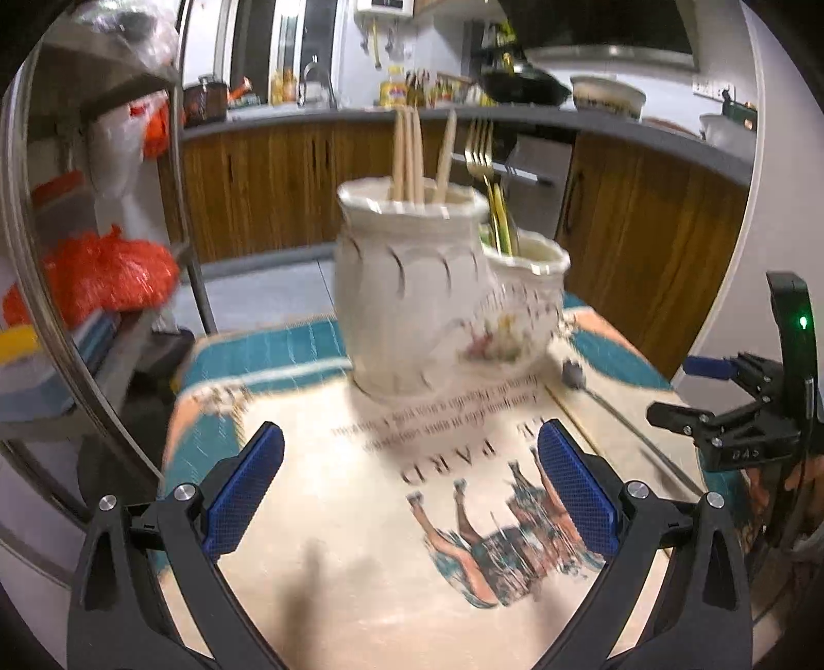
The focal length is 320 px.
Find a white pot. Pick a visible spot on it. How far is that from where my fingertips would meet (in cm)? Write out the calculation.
Where the fingertips would meet: pixel (407, 421), depth ≈ 13.1 cm
White pot: pixel (410, 266), depth ≈ 14.9 cm
Ahead = object depth - fingertip depth = 14.9 - 13.1 = 1.8 cm
Right of the fingertips ≈ 0.2 cm
Down from the fingertips ≈ -6.9 cm
Total distance = √(ahead² + right² + down²) = √(1.8² + 0.2² + (-6.9)²) = 7.1 cm
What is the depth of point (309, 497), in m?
0.151
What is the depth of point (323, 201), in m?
1.408
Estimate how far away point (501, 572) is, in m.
0.121
